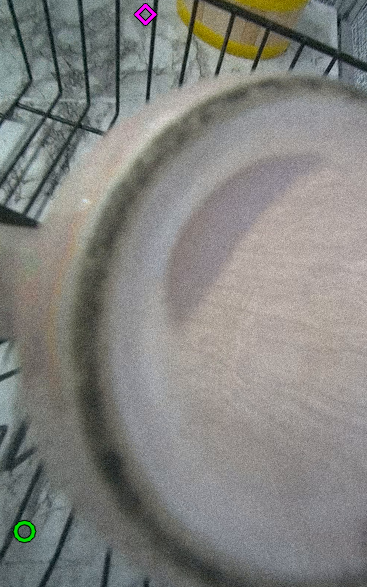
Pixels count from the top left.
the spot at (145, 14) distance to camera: 30.7 centimeters.
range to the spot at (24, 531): 17.4 centimeters.
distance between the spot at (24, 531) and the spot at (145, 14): 54.3 centimeters.
